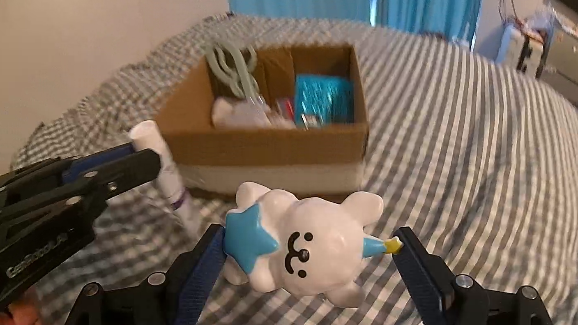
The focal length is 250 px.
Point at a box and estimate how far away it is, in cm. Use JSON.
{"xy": [321, 160], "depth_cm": 22.2}
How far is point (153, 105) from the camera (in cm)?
39.5
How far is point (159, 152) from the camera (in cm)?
13.9
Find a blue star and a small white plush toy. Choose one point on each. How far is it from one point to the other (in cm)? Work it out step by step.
Blue star: pixel (248, 241), depth: about 9.5 cm
Small white plush toy: pixel (307, 247), depth: about 8.9 cm
Gap in the image plane: about 2.3 cm
Depth gap = 9.5 - 8.9 = 0.6 cm
Total distance = sqrt(gap in the image plane^2 + depth gap^2) = sqrt(2.3^2 + 0.6^2) = 2.4 cm
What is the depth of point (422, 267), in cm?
7.9
